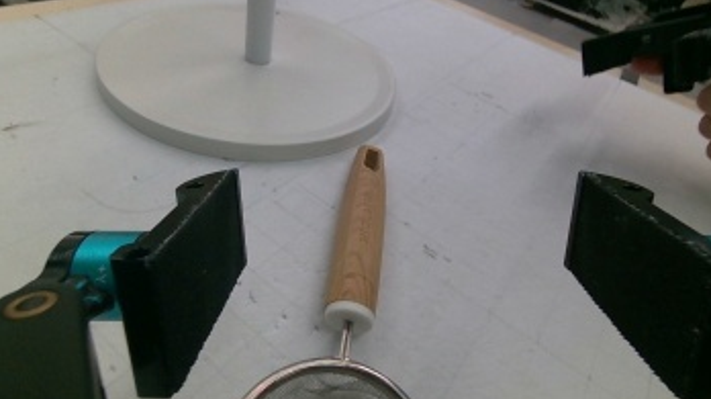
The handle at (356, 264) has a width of 0.8 inches.
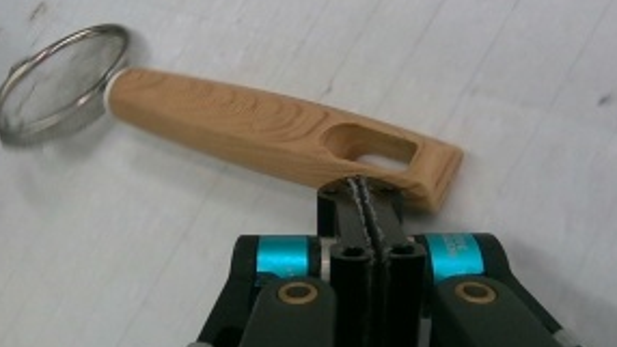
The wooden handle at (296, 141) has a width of 0.8 inches.
